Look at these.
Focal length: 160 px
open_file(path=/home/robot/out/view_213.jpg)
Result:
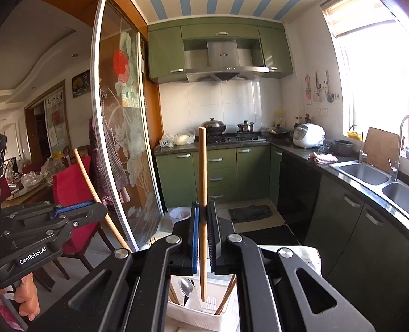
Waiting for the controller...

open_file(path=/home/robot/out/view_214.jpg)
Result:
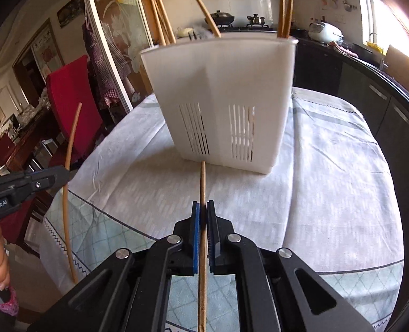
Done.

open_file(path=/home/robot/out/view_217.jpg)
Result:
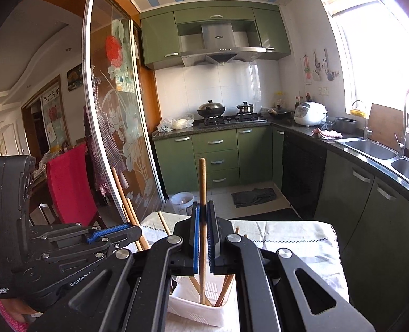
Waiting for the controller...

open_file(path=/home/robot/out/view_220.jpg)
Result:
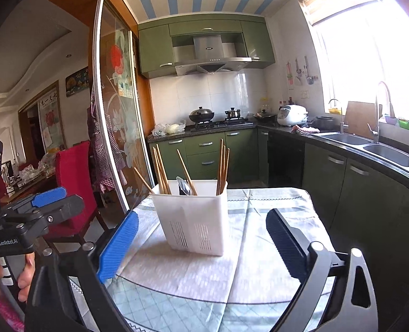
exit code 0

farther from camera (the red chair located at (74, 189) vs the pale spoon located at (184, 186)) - The red chair
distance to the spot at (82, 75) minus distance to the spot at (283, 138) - 0.5 meters
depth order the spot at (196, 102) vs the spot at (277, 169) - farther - The spot at (196, 102)
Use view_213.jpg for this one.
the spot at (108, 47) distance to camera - 0.8 meters
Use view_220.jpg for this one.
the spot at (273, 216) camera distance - 0.1 meters
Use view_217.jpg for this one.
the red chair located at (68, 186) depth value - 0.7 meters
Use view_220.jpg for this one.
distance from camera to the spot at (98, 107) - 0.8 meters
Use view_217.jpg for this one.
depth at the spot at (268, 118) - 1.7 meters
